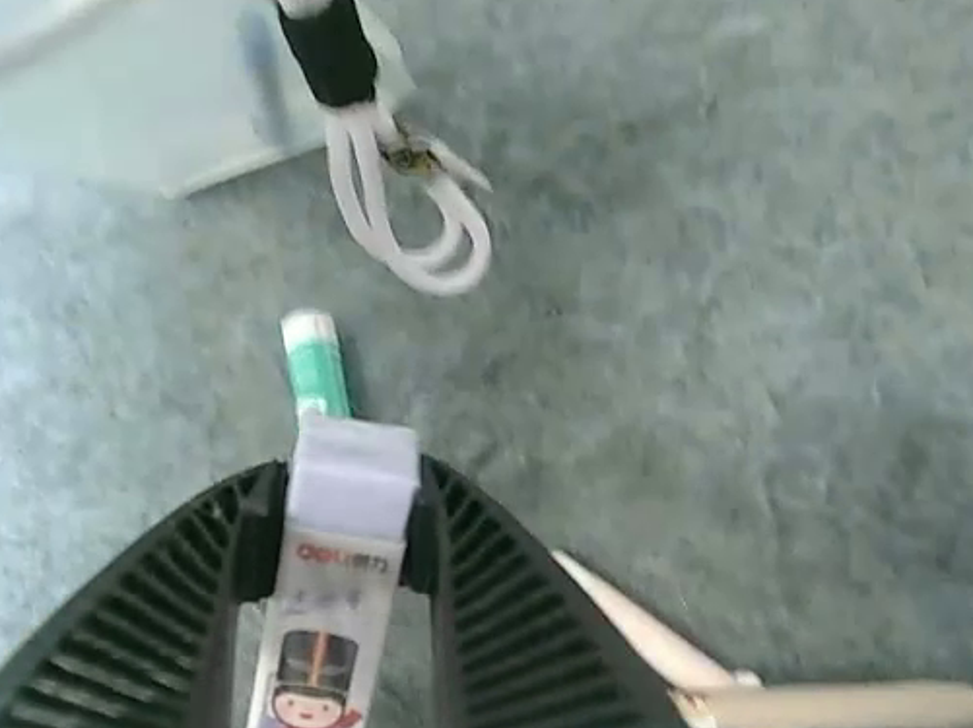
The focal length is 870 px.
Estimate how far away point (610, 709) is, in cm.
8.7
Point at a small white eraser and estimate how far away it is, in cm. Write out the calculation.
Pixel: (329, 600)
Opposite edges: (266, 608), (386, 629)
Span in pixels = √((386 - 266)² + (629 - 608)²) = 122 px
True span ≈ 1.8 cm
Depth = focal length · true span / span in pixels = 870 · 1.8 / 122 = 12.8 cm
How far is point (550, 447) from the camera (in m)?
0.298
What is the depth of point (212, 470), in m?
0.334
